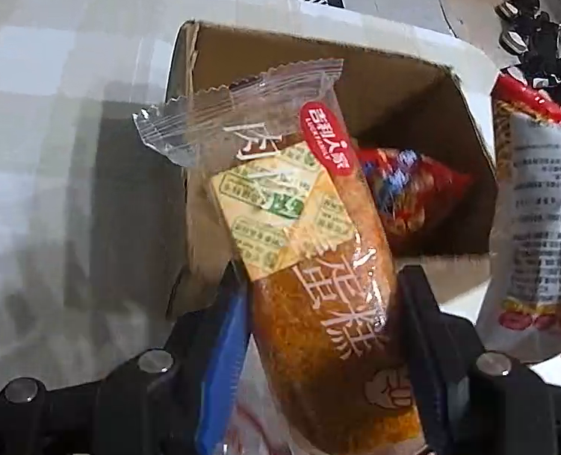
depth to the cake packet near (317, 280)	12 cm
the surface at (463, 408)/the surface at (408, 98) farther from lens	the surface at (408, 98)
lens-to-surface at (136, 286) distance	32 cm
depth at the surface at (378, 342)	11 cm
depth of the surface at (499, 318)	15 cm
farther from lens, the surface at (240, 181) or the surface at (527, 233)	the surface at (527, 233)
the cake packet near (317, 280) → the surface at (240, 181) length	3 cm
